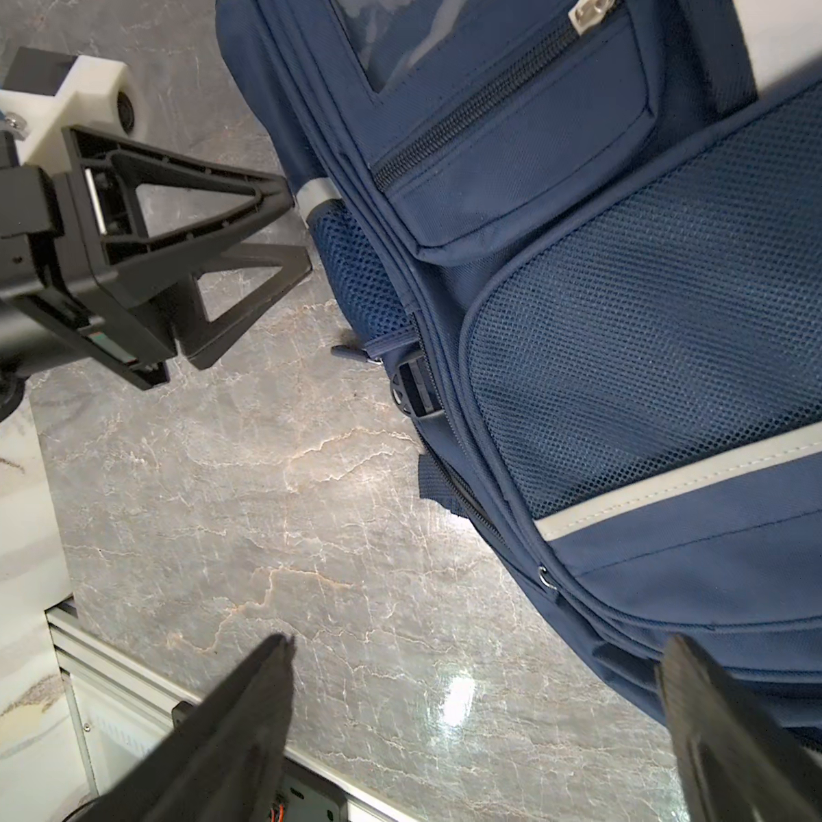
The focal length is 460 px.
What's the along-axis gap between the gripper tips and the backpack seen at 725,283?
A: 0.085 m B: 0.122 m C: 0.175 m

A: 0.085 m

Distance of the gaping zipper seen at 437,132 from the lens?
A: 0.080 m B: 0.170 m C: 0.364 m

B: 0.170 m

Say the move that gets the fingers lined up with the backpack.
A: right 0.081 m, down 0.054 m B: right 0.081 m, up 0.054 m C: left 0.081 m, up 0.054 m D: left 0.081 m, down 0.054 m

B: right 0.081 m, up 0.054 m

How far should the fingers shift up or down, in the wrist frame, to be in line with the gaping zipper seen at 437,132?
A: up 0.095 m B: down 0.095 m

A: up 0.095 m

sideways offset the gaping zipper seen at 437,132 vs gripper
Report lengths in m.

left 0.012 m

